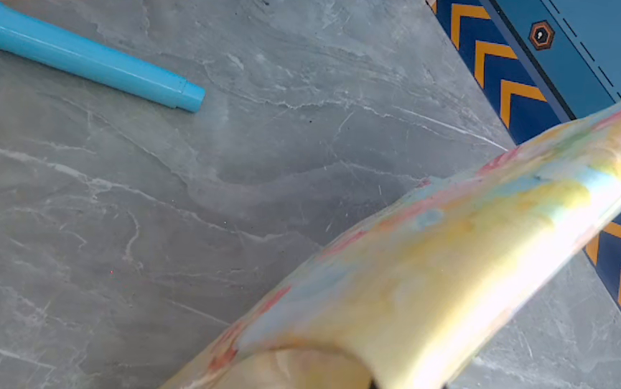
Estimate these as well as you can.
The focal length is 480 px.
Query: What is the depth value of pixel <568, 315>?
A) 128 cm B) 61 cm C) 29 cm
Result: B
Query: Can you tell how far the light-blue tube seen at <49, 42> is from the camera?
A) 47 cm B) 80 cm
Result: A
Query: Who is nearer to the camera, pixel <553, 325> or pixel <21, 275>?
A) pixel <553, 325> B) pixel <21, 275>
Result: B
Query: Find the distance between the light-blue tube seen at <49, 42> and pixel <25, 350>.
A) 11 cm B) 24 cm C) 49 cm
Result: B
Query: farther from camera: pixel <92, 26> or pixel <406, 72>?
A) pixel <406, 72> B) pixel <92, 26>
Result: A
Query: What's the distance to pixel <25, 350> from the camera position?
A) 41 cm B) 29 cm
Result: A
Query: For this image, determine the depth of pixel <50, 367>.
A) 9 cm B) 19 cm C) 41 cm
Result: C
